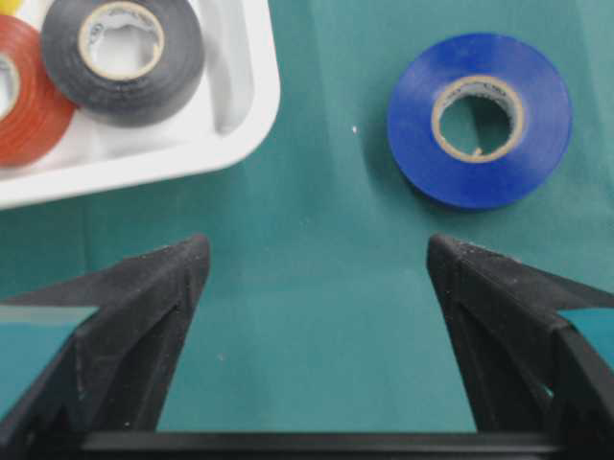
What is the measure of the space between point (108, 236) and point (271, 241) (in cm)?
8.0

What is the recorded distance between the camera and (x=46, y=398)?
0.280 feet

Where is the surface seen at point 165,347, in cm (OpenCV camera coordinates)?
(-3.0, 2.8, 13.9)

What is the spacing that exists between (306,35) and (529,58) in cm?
10.1

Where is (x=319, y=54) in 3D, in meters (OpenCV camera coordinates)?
(0.011, -0.081, 0.286)

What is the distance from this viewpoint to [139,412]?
0.126 meters

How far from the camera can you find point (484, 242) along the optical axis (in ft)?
0.868

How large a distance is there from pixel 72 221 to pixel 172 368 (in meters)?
0.179

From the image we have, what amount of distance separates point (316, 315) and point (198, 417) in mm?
71

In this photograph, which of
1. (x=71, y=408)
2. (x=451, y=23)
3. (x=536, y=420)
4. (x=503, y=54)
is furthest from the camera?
(x=451, y=23)

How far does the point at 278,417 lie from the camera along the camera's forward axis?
0.270 m

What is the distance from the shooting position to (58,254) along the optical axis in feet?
0.977

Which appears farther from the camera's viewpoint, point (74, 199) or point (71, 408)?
point (74, 199)

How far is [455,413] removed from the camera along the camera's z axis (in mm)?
258

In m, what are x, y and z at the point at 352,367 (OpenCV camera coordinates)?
(0.024, 0.062, 0.268)

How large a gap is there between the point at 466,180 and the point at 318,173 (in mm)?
67

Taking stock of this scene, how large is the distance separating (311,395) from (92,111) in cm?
15.7

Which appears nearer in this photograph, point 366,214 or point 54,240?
point 366,214

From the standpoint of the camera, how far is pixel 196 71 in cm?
27.7

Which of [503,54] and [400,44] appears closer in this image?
[503,54]

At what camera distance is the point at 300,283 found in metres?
0.276

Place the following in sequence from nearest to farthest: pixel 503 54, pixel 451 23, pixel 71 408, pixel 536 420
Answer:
pixel 71 408, pixel 536 420, pixel 503 54, pixel 451 23

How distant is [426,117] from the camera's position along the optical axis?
25.8 cm
